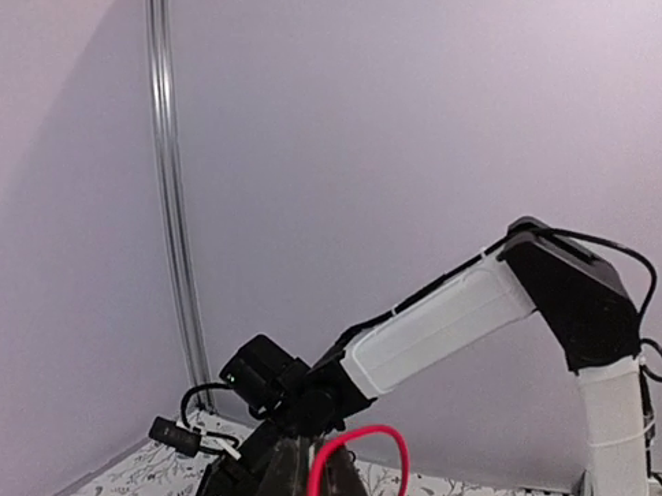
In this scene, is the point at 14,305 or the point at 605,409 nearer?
the point at 605,409

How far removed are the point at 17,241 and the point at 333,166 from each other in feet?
1.567

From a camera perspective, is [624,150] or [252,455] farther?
[624,150]

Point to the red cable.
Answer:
[363,431]

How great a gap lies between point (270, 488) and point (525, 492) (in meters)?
0.669

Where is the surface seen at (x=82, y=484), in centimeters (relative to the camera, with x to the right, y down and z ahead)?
(-40.2, 39.7, 62.8)

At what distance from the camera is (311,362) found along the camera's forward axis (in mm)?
781

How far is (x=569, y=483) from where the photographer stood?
0.612m

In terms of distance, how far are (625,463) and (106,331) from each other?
2.453ft

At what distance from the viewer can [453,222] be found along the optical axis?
613mm

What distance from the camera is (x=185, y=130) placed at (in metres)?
0.784

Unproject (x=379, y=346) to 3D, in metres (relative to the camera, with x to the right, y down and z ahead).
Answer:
(0.042, 0.086, 0.399)

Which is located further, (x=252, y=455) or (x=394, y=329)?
(x=252, y=455)

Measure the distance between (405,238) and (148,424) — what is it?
0.588m

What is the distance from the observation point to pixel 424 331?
38.4cm

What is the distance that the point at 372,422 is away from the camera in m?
0.746

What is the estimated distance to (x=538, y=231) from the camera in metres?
0.343

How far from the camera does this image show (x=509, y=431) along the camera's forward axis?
25.18 inches
